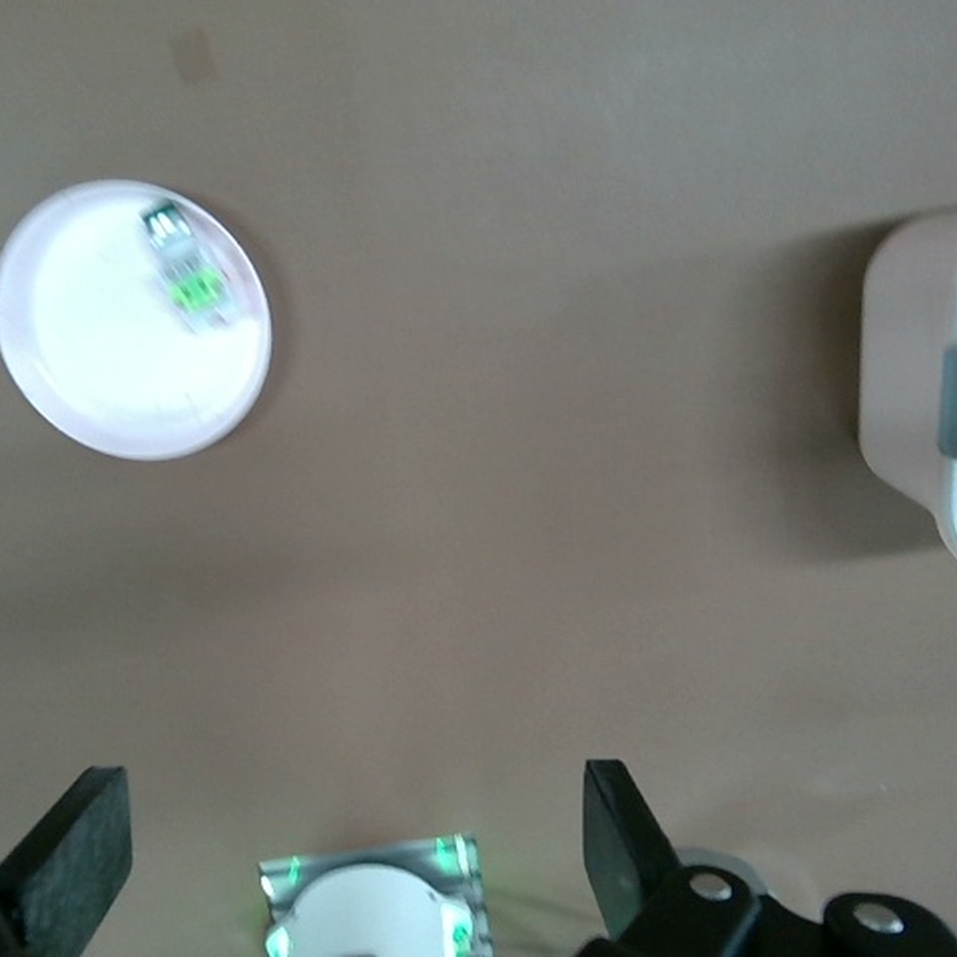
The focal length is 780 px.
true width of the pink plate at (106, 381): 0.190 metres
